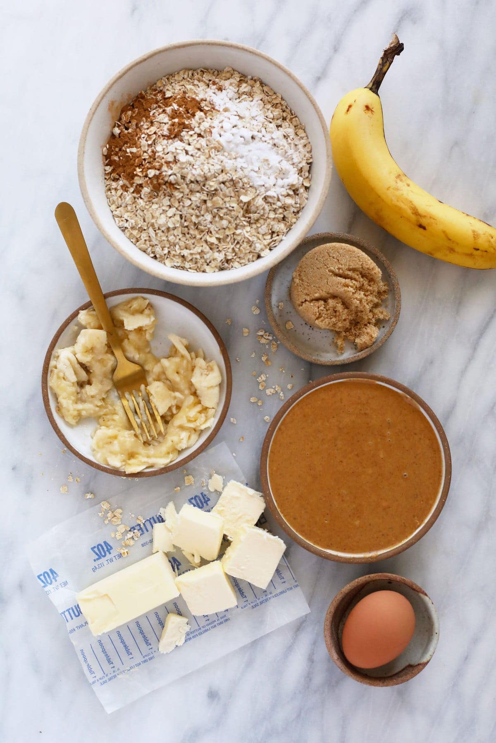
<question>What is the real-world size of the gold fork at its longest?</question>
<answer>18.0 cm, roughly.</answer>
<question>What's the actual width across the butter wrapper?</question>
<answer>It's about 15.3 cm across.</answer>
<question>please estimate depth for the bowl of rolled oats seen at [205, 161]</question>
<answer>The depth is 45.6 cm.</answer>
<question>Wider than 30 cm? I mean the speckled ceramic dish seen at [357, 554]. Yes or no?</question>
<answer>no</answer>
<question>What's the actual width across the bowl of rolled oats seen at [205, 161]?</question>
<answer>Close to 16.3 cm.</answer>
